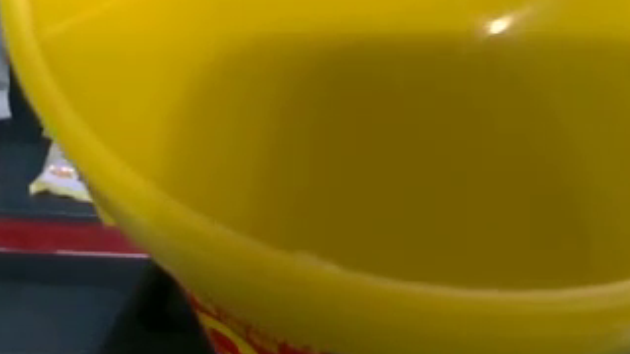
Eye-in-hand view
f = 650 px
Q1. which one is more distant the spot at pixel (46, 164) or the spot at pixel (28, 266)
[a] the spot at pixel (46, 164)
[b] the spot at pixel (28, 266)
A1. b

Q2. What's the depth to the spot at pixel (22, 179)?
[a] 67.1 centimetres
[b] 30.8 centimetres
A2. a

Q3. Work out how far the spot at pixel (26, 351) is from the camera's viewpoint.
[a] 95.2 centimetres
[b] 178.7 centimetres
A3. a

